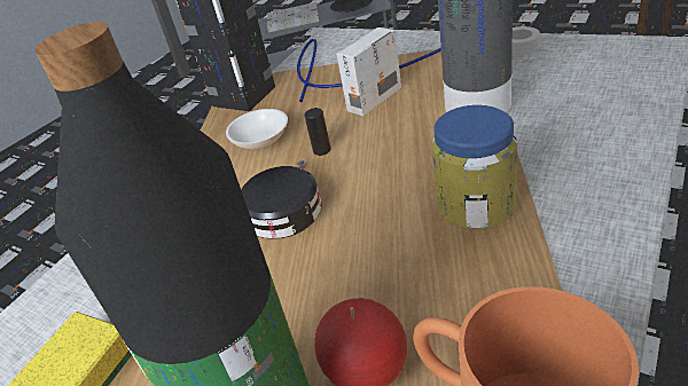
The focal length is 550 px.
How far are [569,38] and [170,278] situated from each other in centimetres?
71.7

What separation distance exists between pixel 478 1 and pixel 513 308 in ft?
1.116

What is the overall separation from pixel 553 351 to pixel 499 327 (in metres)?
0.043

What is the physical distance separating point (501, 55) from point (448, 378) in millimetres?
371

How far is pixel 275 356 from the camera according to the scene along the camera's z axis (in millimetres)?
310

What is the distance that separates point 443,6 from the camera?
0.600m

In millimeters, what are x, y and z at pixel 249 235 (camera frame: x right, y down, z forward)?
(-47, 21, 272)

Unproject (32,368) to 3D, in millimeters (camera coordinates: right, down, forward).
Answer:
(-258, 146, 439)

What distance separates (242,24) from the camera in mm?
730

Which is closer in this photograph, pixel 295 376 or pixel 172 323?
pixel 172 323

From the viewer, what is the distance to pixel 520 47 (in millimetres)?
770

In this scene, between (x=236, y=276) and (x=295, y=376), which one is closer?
(x=236, y=276)

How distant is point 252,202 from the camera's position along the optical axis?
55.8 centimetres

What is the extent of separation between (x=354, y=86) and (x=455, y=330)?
16.01 inches

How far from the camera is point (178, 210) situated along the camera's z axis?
0.227m

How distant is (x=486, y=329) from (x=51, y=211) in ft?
7.622

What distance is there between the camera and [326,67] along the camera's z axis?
0.848m

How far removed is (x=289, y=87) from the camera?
0.816 m

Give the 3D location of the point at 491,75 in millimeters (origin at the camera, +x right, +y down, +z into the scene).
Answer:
(161, -131, 628)

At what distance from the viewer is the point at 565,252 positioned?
19.62 inches
